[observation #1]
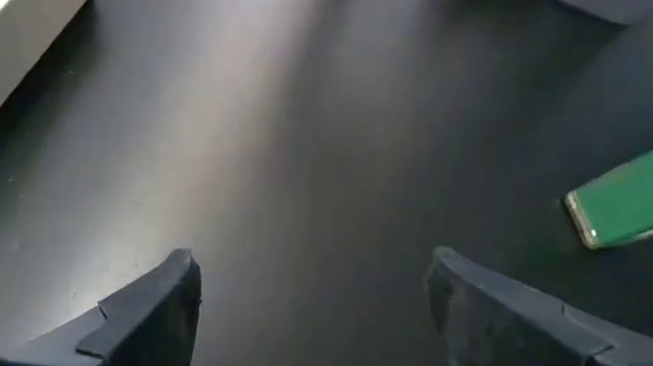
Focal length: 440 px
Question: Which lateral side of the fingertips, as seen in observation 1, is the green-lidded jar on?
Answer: right

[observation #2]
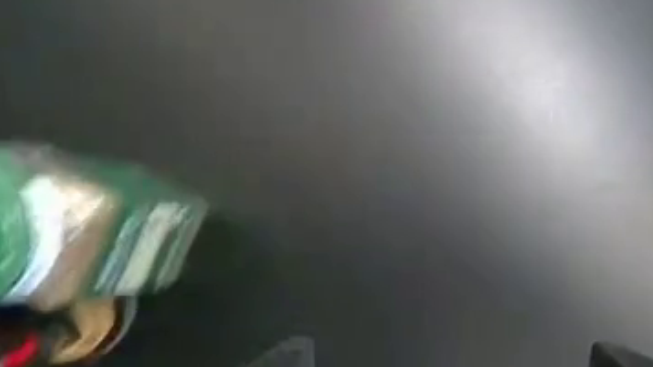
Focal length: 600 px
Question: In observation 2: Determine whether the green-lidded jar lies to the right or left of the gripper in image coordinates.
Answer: left

